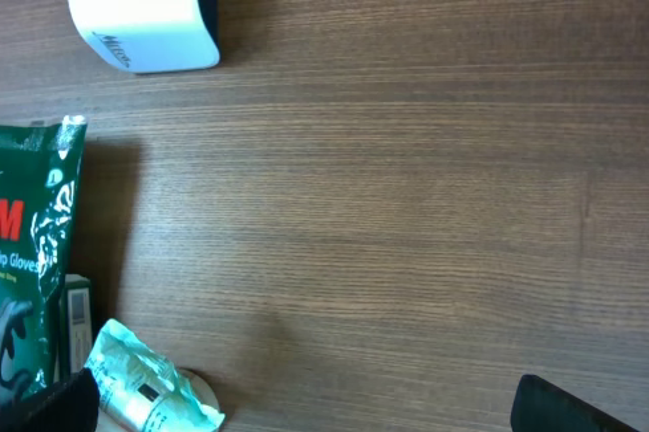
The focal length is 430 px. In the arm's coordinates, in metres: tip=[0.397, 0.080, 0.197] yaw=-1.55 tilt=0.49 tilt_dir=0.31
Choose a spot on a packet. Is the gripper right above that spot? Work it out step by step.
Packet: pixel (21, 159)
Where the gripper would land: (351, 300)
Error right in the picture: about -0.247 m
Error up in the picture: about 0.101 m
Picture right, in the arm's axes = (cos(yaw), sin(yaw)) = (cos(-1.55), sin(-1.55)) = (0.021, -1.000)
Picture up, in the arm's axes = (-sin(yaw), cos(yaw)) = (1.000, 0.021)
Move = error right * picture right + error up * picture up = -0.247 * (0.021, -1.000) + 0.101 * (1.000, 0.021) = (0.096, 0.249) m
New position = tip + move = (0.397, 0.080) + (0.096, 0.249) = (0.493, 0.329) m
Length of the move = sqrt(0.096^2 + 0.249^2) = 0.267 m
Lined up (within 0.02 m)? 0.267 >= 0.02, so no
